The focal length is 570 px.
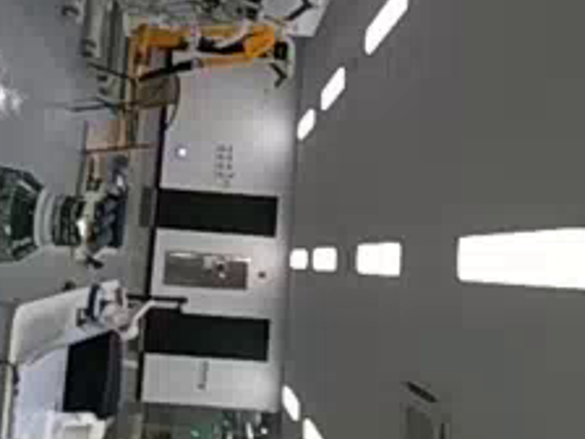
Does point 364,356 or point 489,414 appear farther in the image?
point 364,356

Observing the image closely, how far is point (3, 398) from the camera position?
990 mm

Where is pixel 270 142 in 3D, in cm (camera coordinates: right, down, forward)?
(-31.6, -104.1, 756.8)

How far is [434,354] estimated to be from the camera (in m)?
4.127

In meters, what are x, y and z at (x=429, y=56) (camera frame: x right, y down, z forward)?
(1.057, -1.284, 4.498)

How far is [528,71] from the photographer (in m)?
3.210

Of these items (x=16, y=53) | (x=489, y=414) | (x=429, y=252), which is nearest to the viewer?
(x=16, y=53)

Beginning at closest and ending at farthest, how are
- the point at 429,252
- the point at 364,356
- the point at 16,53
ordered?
the point at 16,53 < the point at 429,252 < the point at 364,356

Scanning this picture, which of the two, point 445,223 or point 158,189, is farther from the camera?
point 158,189

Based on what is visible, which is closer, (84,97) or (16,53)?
(16,53)

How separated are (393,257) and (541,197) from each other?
203.8 cm

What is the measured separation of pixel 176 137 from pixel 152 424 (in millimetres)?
3988

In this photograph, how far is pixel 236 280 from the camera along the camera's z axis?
7.705 m

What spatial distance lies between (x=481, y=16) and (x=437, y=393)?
2.512 metres

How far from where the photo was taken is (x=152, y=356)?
25.195ft

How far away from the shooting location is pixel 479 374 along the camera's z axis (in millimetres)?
3525

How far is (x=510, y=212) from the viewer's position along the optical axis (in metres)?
3.289

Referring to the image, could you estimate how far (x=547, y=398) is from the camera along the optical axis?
290.4 centimetres

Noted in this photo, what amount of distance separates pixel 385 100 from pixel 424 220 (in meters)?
1.523

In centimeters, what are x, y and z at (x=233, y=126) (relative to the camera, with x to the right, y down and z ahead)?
(-79.5, -123.9, 743.7)

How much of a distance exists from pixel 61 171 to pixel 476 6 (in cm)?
301.6

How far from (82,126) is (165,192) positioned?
3182mm

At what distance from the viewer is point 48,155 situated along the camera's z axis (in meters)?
3.405
